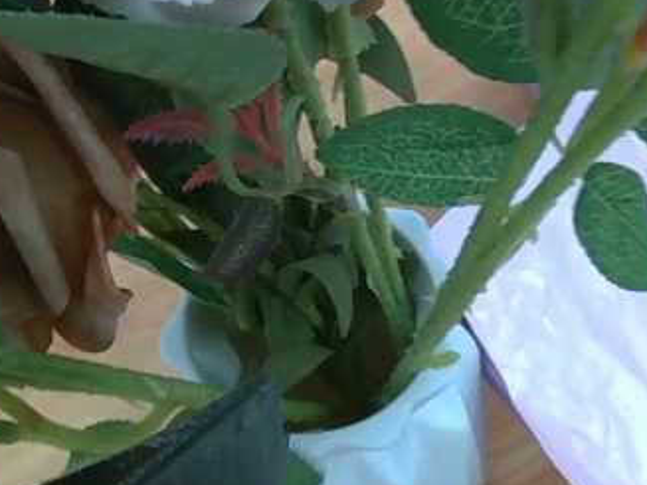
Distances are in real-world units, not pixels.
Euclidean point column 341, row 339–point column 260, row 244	40 mm
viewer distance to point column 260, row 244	178 mm
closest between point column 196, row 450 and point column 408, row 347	point column 196, row 450
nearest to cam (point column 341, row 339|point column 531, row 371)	point column 341, row 339
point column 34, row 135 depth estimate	127 mm
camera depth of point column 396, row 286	208 mm
